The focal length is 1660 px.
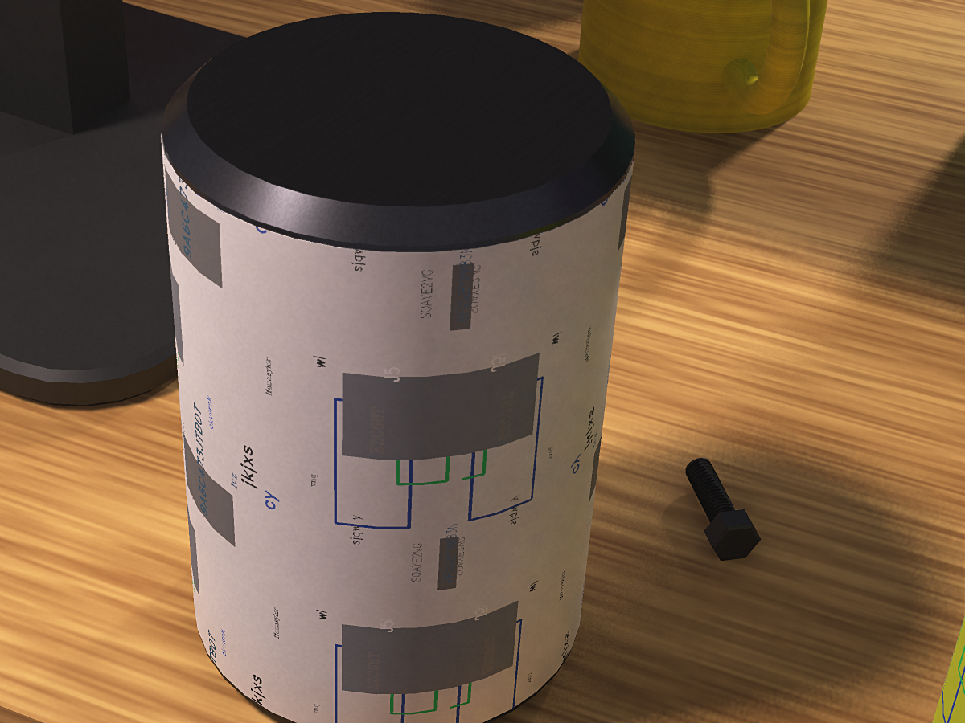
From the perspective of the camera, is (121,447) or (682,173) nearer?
(121,447)

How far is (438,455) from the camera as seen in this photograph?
25.4 centimetres

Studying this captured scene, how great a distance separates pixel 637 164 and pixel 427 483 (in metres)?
0.236

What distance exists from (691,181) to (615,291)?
0.207 metres

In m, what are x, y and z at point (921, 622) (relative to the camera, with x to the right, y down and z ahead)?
(0.087, 0.051, 0.327)

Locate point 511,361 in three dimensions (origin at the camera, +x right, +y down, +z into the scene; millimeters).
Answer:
(4, 0, 248)

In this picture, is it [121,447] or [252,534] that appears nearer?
[252,534]

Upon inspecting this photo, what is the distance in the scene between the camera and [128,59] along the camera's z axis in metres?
0.490

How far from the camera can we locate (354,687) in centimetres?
28.3

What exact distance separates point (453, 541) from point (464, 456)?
17mm

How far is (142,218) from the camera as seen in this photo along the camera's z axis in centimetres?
41.7

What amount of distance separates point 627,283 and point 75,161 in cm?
14.9

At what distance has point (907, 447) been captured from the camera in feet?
1.224

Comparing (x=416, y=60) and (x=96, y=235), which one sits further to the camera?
(x=96, y=235)

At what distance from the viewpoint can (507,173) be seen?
24.1 cm

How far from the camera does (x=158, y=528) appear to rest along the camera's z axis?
1.111 feet

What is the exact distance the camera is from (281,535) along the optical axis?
0.267 meters
